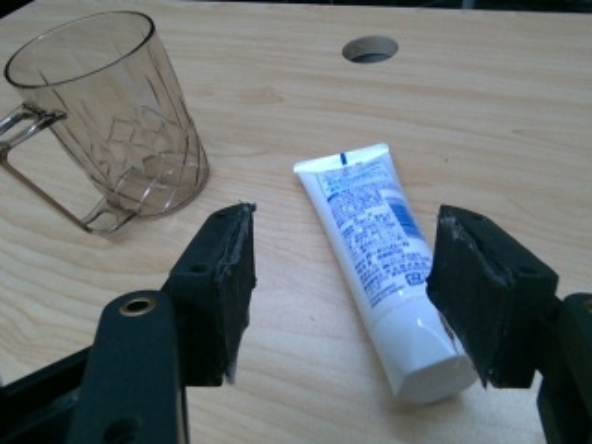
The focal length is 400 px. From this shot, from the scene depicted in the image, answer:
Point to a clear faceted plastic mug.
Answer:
[110, 115]

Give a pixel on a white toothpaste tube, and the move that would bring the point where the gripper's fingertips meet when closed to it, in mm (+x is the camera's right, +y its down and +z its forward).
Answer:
[374, 250], offset (21, 6, 63)

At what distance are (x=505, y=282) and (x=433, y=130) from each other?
0.221 meters

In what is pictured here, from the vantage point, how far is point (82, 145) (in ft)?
0.703

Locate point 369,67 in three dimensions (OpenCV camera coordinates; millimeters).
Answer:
(62, -131, 337)

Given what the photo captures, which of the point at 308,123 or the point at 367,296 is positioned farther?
the point at 308,123

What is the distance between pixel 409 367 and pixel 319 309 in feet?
0.220

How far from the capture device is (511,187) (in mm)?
228

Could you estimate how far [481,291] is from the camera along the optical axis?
0.077 m

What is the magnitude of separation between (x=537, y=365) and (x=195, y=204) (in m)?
0.226

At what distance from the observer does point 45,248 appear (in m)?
0.264

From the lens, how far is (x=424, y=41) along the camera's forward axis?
0.349 meters

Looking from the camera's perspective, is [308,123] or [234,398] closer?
[234,398]

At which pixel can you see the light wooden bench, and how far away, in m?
(548, 139), 0.247 m

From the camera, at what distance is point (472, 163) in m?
0.246

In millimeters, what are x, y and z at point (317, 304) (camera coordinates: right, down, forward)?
(11, 42, 203)

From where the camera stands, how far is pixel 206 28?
44.4 cm

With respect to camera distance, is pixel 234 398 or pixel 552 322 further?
pixel 234 398

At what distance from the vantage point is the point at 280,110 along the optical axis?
1.046 ft

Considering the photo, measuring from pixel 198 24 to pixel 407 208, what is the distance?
1.217 ft
